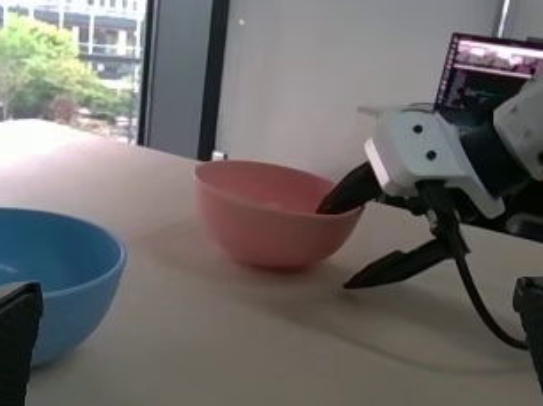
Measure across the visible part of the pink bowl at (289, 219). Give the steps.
Actual size ≈ 11.1 cm
Opposite edges: (197, 204), (351, 230)
Size in the image = √((351 − 197)² + (230 − 204)²) = 156 px
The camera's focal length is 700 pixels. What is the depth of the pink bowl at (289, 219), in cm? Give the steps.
Distance = focal length × actual size / size in the image = 700 × 11.1 / 156 = 49.8 cm
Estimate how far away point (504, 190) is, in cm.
41.1
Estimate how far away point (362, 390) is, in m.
0.36
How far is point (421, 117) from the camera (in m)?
0.41
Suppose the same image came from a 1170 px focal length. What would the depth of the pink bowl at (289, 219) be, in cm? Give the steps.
Distance = focal length × actual size / size in the image = 1170 × 11.1 / 156 = 83.2 cm
